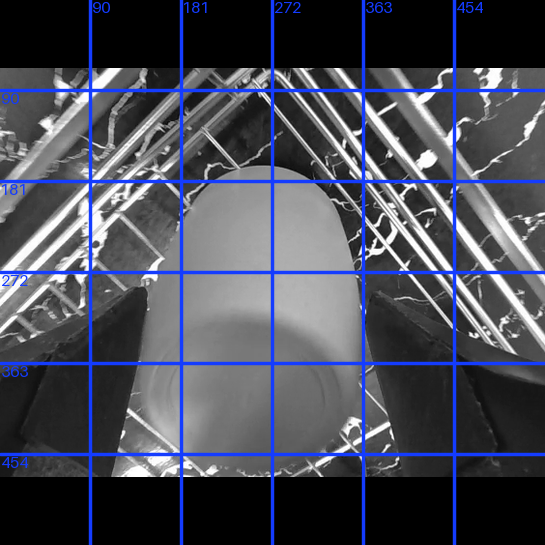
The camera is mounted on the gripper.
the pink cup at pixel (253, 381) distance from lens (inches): 3.4
